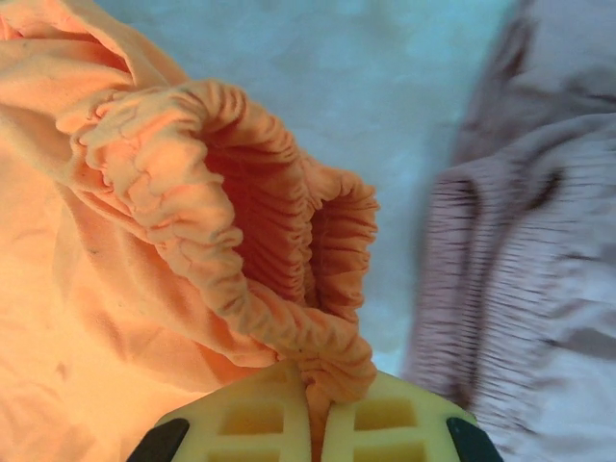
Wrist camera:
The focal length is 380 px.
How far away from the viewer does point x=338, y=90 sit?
23 cm.

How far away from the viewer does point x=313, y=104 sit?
23 cm.

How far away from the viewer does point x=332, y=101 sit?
23 cm.

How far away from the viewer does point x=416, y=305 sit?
24 cm.

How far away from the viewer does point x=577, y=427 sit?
20 cm.

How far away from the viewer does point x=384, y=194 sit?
23 cm.

